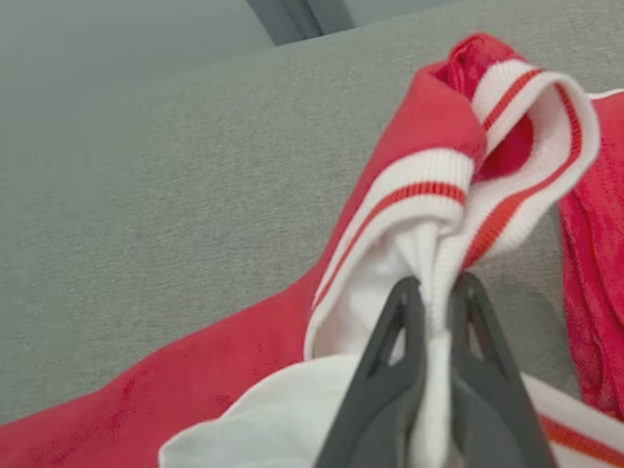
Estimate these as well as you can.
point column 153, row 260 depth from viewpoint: 335 mm
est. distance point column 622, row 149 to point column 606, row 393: 94 mm
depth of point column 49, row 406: 307 mm
